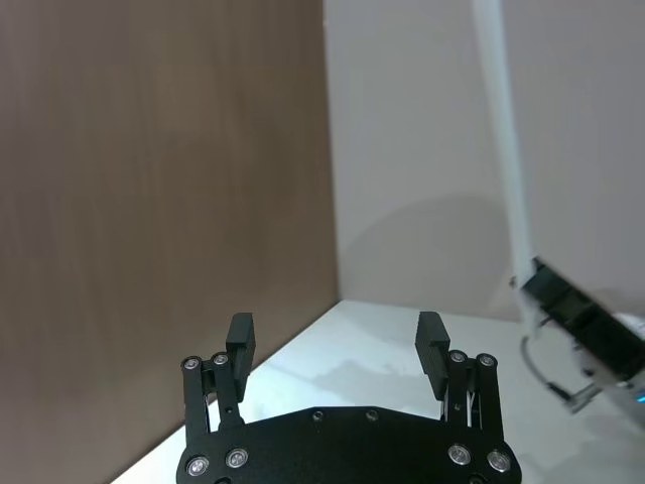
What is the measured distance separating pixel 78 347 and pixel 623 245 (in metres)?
0.758

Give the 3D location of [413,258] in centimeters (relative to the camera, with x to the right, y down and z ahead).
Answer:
(18.3, 2.9, 78.8)

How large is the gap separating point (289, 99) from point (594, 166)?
1.615 ft

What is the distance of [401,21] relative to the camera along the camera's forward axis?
66.6 cm

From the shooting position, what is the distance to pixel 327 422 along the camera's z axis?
13.5cm

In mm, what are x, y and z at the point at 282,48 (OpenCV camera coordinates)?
(-62, -311, 630)

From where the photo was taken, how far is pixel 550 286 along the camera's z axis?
9.95 inches

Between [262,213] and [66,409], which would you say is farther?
[262,213]

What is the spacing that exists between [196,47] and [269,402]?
466mm

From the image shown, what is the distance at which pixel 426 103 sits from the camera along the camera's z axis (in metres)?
0.690

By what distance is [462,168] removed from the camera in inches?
27.45

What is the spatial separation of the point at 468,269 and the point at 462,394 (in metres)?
0.640

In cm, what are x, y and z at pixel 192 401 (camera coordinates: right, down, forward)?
(-4.8, 5.9, 14.7)

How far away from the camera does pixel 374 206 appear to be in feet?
2.596

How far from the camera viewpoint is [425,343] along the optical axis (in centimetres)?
16.8

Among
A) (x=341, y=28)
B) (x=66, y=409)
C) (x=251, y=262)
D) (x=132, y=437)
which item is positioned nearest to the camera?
(x=66, y=409)

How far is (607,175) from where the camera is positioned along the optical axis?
0.602 m

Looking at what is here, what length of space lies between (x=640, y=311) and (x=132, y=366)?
756 mm

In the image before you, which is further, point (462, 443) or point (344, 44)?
point (344, 44)

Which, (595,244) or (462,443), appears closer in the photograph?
(462,443)

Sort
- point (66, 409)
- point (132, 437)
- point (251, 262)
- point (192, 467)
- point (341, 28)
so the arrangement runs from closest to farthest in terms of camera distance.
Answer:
point (192, 467) → point (66, 409) → point (132, 437) → point (251, 262) → point (341, 28)

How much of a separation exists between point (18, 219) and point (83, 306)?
3.91 inches

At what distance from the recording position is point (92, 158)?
1.239ft
